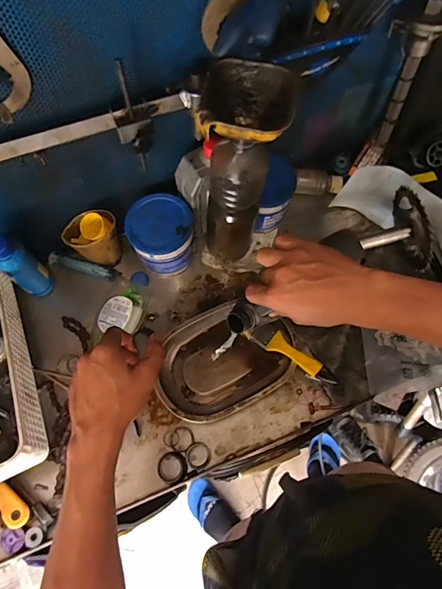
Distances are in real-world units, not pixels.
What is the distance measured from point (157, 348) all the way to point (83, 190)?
0.293 meters

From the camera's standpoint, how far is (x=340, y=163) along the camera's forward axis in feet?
2.390

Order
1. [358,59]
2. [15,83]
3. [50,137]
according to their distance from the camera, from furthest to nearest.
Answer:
[358,59], [50,137], [15,83]

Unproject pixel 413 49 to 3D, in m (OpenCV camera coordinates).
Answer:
(0.261, -0.331, 0.521)

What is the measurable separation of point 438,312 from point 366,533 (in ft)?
0.749

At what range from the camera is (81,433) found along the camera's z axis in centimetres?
38.5

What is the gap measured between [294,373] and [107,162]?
41.8 cm

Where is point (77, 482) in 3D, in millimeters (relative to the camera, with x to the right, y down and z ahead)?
(-136, 179, 365)

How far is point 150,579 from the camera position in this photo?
1.109m

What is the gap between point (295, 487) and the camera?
0.530 m

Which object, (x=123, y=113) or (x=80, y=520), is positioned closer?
(x=80, y=520)

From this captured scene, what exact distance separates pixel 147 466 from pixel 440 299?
43.3cm

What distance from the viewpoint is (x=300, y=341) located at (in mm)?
616

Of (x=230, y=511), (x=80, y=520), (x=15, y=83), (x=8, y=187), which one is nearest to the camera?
(x=80, y=520)

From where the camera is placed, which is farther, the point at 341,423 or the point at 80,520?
the point at 341,423

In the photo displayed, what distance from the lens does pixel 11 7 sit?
1.163ft

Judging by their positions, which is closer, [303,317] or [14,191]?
[303,317]

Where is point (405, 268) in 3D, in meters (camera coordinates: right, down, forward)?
(0.318, -0.045, 0.662)

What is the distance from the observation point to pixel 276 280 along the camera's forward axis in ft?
1.353

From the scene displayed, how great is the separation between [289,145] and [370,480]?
541 mm

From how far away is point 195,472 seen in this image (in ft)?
1.772

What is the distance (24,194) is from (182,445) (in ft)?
1.366

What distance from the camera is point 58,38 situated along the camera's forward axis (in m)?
0.394
